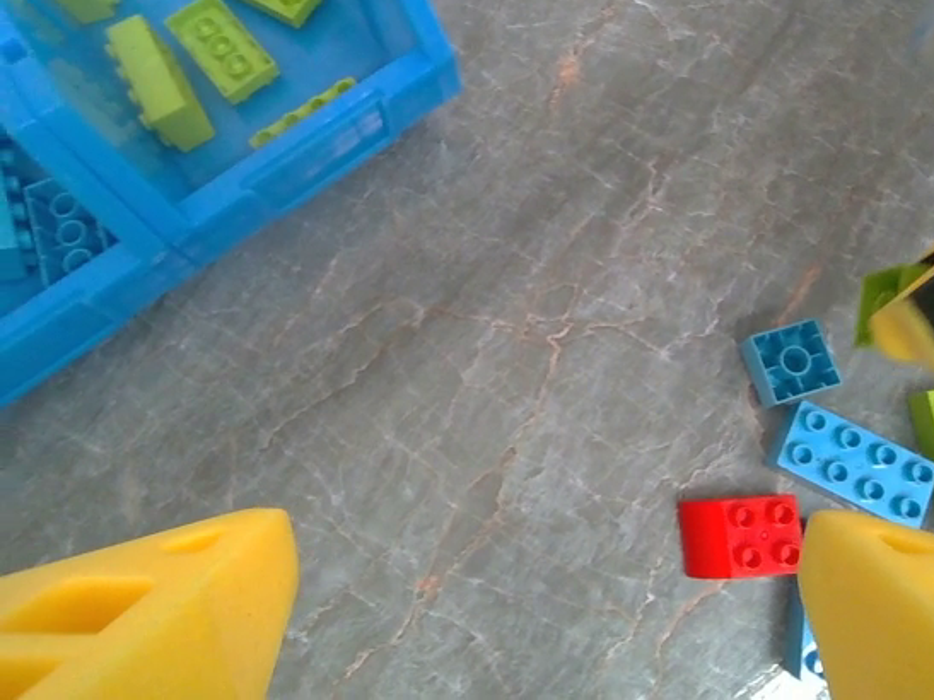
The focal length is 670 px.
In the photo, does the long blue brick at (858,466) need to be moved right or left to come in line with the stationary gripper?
left
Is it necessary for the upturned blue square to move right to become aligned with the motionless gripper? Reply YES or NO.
NO
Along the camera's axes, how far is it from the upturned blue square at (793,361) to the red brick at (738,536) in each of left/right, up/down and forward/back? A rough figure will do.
1 in to the left, then 3 in down, then 1 in back
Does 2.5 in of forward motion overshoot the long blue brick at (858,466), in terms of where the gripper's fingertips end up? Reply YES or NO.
NO
